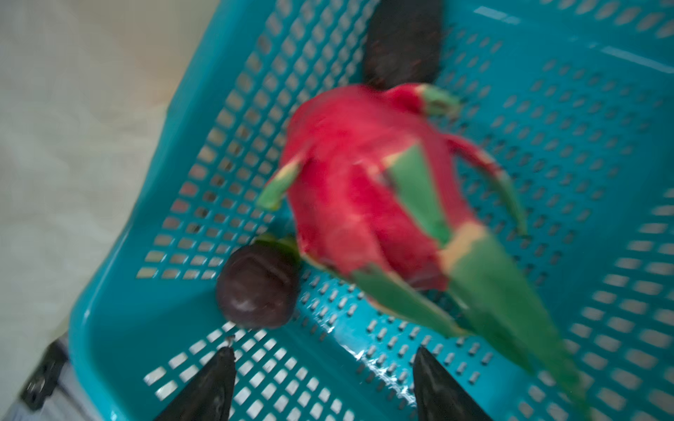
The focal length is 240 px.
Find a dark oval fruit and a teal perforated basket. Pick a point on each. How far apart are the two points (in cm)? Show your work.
Dark oval fruit: at (258, 279), depth: about 15.6 cm
Teal perforated basket: at (560, 71), depth: about 15.5 cm
Offset across the image: about 23.6 cm
Depth offset = 15.6 - 15.5 = 0.1 cm
Straight-line distance = sqrt(offset across the image^2 + depth offset^2) = sqrt(23.6^2 + 0.1^2) = 23.6 cm
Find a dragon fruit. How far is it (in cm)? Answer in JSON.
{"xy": [389, 227], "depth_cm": 9.4}
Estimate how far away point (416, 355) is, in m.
0.089
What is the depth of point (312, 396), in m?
0.165
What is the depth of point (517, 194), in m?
0.157
